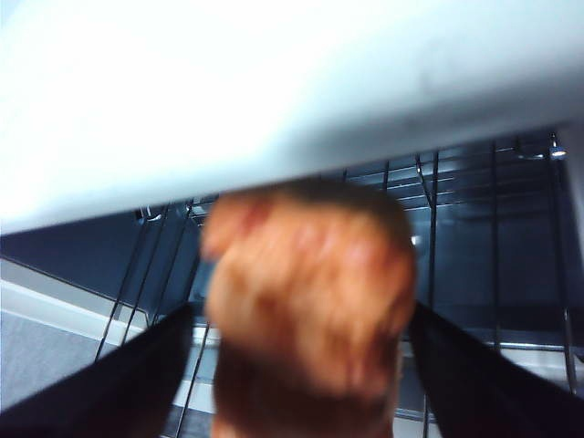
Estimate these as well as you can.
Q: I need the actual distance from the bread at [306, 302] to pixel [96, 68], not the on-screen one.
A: 73 mm
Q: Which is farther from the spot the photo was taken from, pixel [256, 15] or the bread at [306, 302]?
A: The bread at [306, 302]
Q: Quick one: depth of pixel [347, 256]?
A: 94 mm
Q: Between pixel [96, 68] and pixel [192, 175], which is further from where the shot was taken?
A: Pixel [96, 68]
